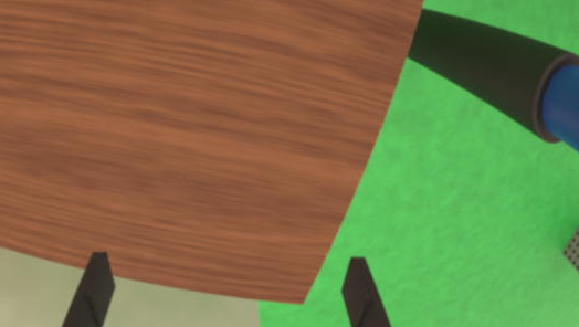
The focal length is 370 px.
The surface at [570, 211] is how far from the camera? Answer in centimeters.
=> 169.8 centimeters
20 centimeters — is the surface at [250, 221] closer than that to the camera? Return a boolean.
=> False
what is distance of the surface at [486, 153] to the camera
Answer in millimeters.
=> 1410 millimeters
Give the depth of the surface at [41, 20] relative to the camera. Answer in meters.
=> 0.213 meters
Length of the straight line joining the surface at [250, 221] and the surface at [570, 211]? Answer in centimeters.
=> 215.2 centimeters
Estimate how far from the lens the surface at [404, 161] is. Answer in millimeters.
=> 1368 millimeters
